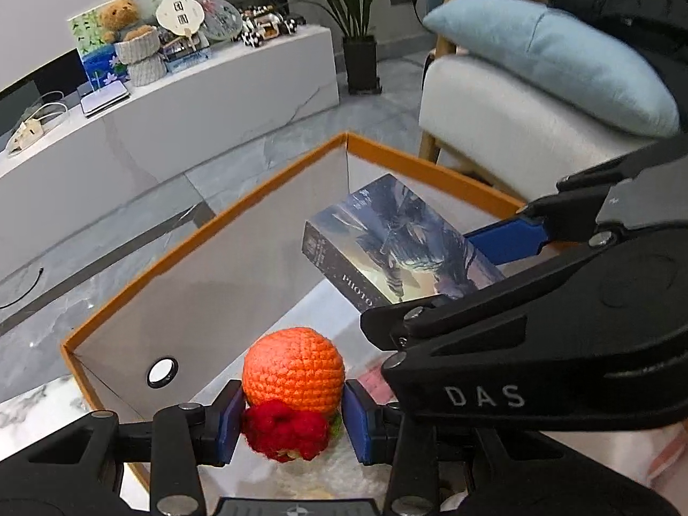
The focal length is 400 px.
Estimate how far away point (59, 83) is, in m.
1.020
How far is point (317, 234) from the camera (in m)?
0.174
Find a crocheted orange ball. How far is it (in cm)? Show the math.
Location: (296, 367)
Edges: (245, 361), (344, 377)
Apparent size = √((344 − 245)² + (377 − 361)²) = 100 px
True size ≈ 3.9 cm
Distance from the camera = focal length × true size / apparent size = 400 × 3.9 / 100 = 15.6 cm
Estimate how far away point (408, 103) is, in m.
1.318
